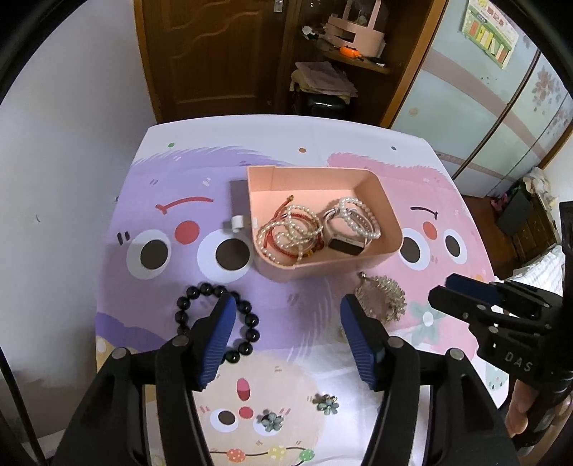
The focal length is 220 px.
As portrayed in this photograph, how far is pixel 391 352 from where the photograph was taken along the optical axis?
68 millimetres

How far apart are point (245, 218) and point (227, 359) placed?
150mm

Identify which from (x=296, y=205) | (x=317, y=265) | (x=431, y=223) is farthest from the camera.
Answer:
(x=431, y=223)

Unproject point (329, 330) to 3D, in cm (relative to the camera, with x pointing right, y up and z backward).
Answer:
(4.8, -9.5, -22.6)

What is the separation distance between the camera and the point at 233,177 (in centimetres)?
30.2

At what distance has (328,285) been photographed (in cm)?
24.9

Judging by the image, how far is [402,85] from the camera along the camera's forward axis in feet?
1.977

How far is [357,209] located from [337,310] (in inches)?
5.73

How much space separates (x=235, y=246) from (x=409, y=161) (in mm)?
387

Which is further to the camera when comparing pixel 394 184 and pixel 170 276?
pixel 394 184

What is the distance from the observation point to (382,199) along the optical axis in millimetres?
271

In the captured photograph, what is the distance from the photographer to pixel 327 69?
946 millimetres

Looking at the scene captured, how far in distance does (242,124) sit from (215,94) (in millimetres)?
1164

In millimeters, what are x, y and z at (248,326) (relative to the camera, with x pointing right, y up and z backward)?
(-38, -84, -210)

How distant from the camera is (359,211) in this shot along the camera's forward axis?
300 mm

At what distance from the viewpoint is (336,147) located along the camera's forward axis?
362 millimetres

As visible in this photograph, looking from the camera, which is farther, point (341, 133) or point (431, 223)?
point (341, 133)
